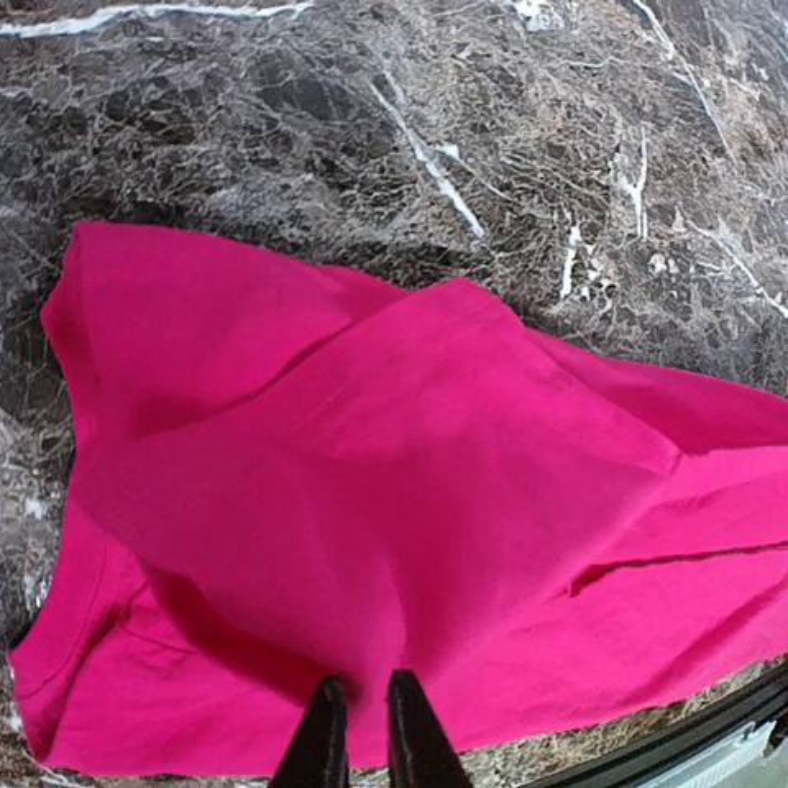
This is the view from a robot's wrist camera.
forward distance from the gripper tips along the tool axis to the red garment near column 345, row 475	0.11 m
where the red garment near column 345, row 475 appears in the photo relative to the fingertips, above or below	above
